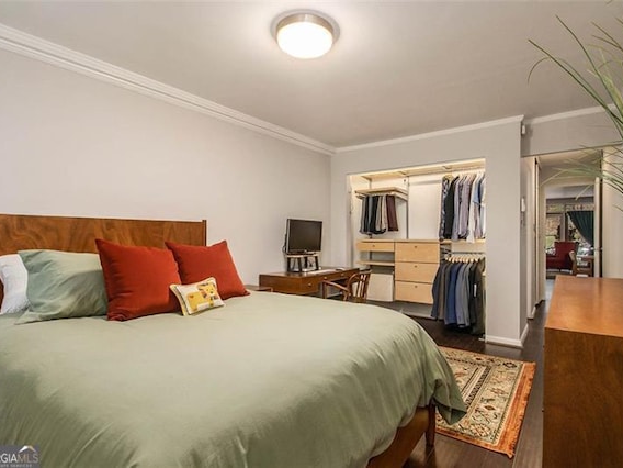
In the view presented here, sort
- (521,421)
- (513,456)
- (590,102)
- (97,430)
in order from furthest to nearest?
(590,102) → (521,421) → (513,456) → (97,430)

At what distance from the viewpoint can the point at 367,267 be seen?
519 centimetres

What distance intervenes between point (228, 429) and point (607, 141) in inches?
166

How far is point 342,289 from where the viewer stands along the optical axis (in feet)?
11.8

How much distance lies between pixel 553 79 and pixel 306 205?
2.93m

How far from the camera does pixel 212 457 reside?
2.53 feet

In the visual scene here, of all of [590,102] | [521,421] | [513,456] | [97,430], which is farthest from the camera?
[590,102]

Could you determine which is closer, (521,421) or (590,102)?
(521,421)

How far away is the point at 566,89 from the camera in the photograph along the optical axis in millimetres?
2826

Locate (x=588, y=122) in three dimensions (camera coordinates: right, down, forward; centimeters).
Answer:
(279, -112, 328)

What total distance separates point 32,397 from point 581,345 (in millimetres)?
1575

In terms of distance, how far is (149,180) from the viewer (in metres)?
2.91

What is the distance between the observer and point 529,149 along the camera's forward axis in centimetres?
361

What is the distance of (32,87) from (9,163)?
54 cm

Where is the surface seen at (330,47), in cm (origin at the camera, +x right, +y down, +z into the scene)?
(13, -123, 220)

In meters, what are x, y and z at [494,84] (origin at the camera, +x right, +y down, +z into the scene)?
(1.54, -1.26, 2.77)

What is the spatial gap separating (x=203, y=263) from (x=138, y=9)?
1.59m

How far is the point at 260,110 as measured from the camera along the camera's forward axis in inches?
138

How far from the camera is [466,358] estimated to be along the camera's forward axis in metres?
3.17

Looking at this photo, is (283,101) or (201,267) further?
(283,101)

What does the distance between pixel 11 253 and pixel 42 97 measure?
1.07 metres

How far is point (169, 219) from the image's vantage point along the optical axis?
304 cm

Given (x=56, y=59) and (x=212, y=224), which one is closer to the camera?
(x=56, y=59)
